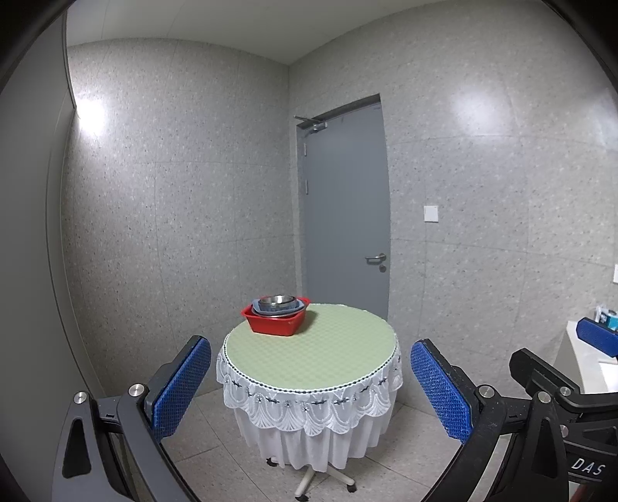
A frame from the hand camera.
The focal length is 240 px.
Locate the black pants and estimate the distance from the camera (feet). Not in frame
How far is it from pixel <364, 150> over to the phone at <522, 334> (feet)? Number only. No phone in this image
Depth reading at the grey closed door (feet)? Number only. 5.0
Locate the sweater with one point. Not visible
